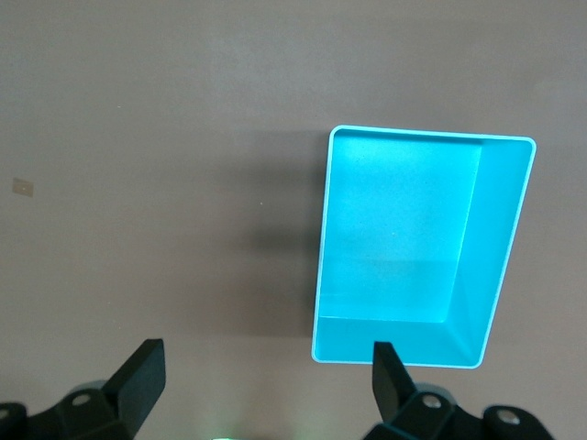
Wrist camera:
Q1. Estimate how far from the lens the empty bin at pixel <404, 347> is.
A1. About 524 mm

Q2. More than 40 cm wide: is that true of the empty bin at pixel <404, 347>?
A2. No

